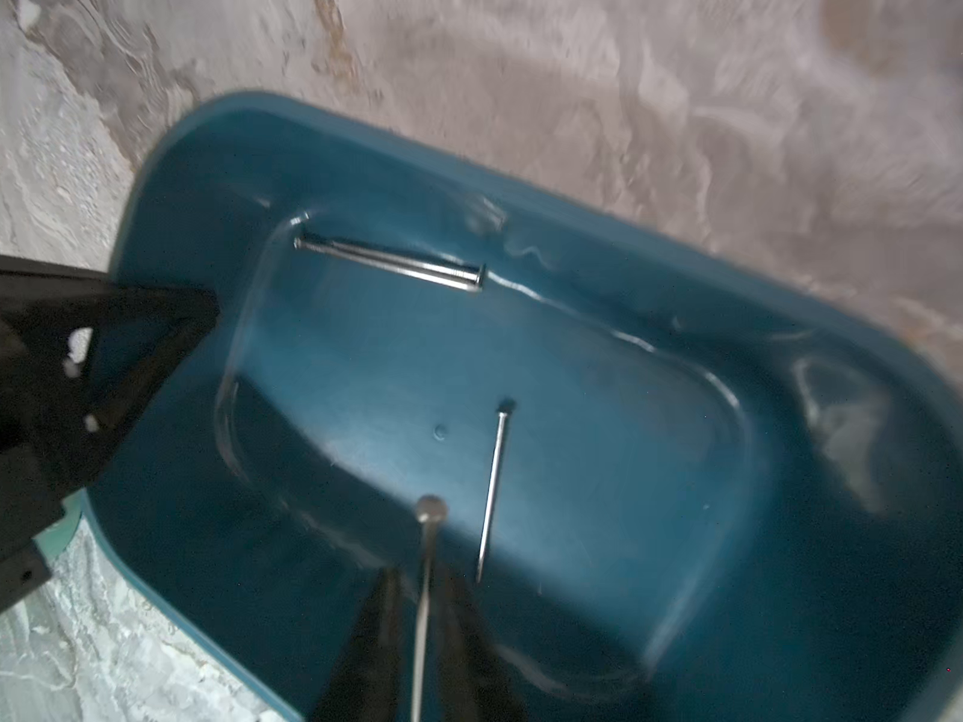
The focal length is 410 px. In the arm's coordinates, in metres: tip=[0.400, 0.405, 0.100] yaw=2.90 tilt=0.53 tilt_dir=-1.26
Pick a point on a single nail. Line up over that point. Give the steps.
Single nail: pixel (493, 489)
Going straight down, the gripper lands at: (486, 484)
Error right in the picture ≈ 0.004 m
Error up in the picture ≈ -0.002 m
Picture right, in the arm's axes = (cos(yaw), sin(yaw)) = (cos(2.90), sin(2.90)) = (-0.971, 0.239)
Picture up, in the arm's axes = (-sin(yaw), cos(yaw)) = (-0.239, -0.971)
Move = error right · picture right + error up · picture up = 0.004 · (-0.971, 0.239) + (-0.002) · (-0.239, -0.971) = (-0.003, 0.003) m
Goal = tip + move = (0.400, 0.405) + (-0.003, 0.003) = (0.397, 0.408) m
Length of the move = √((-0.003)² + 0.003²) = 0.004 m
Lined up to begin with (within 0.02 m)? 0.004 < 0.02, so yes
